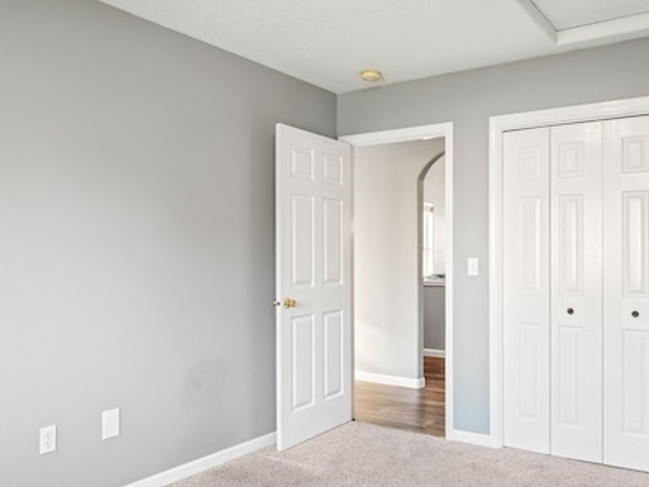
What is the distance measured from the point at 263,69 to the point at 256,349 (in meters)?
1.80

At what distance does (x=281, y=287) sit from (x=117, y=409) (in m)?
1.14

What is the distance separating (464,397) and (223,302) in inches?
66.6

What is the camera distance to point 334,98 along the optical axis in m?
4.38

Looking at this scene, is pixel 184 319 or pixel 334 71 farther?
pixel 334 71

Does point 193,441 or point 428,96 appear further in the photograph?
point 428,96

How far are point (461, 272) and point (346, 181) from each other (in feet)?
3.58

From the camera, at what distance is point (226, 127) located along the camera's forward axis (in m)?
3.53

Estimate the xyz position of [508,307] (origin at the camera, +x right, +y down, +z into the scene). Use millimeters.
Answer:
(1183, 410, 3565)

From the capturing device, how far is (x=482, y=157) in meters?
3.66

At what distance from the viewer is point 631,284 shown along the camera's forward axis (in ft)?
10.3

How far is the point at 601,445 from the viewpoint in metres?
3.21

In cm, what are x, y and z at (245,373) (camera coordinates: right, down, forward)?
(-49, 81, 361)

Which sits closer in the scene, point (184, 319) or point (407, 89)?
point (184, 319)

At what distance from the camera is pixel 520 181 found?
11.6ft

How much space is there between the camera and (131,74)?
303 cm

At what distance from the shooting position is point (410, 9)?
2826 mm

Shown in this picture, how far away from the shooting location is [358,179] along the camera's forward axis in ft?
19.3

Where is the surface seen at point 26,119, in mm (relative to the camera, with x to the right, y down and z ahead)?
(-1282, -534, 2614)

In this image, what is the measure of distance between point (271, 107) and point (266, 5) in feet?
3.36

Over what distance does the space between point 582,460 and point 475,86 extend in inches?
96.1
